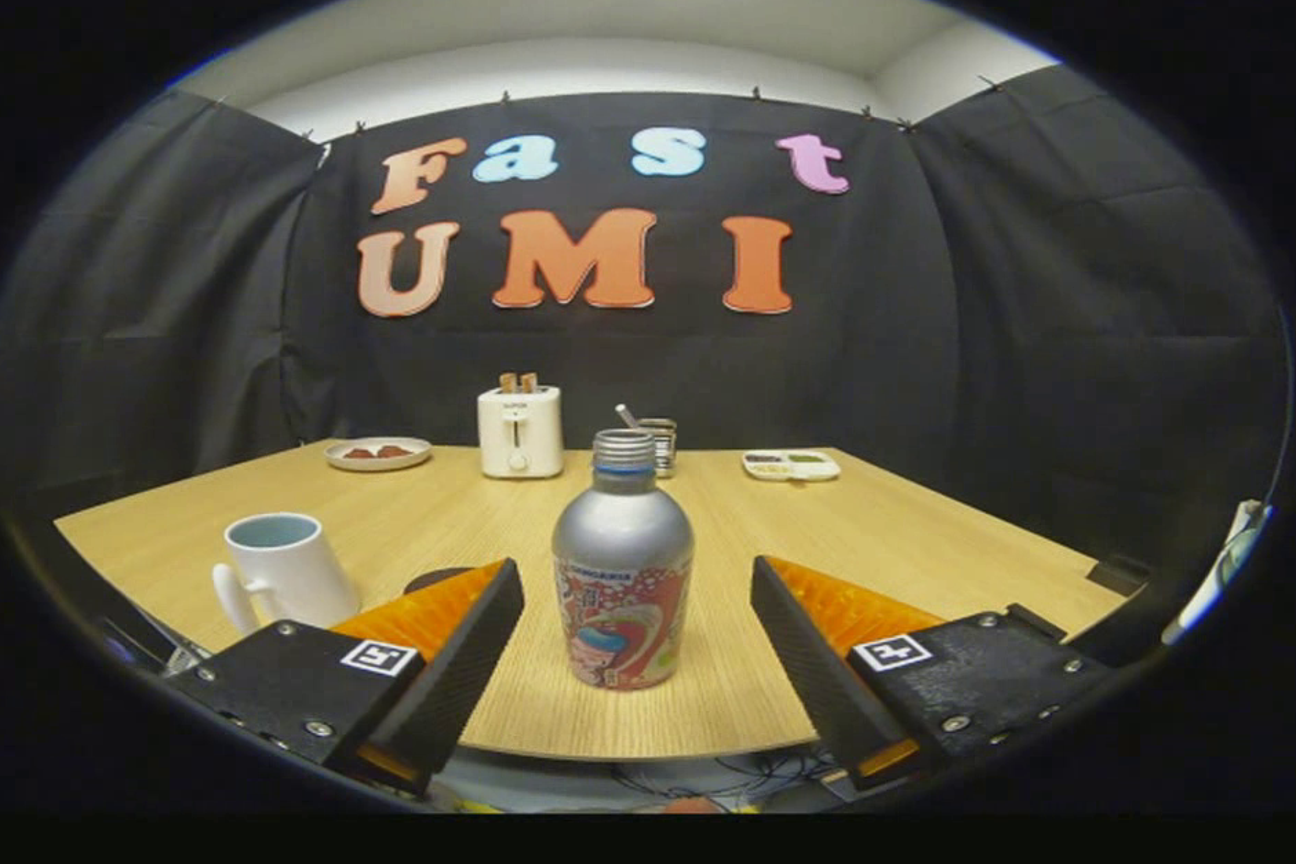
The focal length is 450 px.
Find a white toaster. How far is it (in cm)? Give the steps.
Position in the image: (520, 432)
Opposite edges: (478, 435), (561, 430)
Size in pixels = sqrt((561 - 478)**2 + (435 - 430)**2) = 83 px
Physical size ~ 14.5 cm
Depth = focal length * physical size / size in pixels = 450 * 14.5 / 83 = 78.6 cm
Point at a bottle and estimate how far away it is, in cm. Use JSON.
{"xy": [622, 573], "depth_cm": 19.3}
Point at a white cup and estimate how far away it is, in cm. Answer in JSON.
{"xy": [283, 569], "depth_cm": 20.0}
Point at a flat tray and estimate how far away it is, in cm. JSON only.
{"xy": [790, 463], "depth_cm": 74.7}
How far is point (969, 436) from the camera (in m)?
0.833
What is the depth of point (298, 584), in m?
0.207
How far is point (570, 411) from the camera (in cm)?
97.2
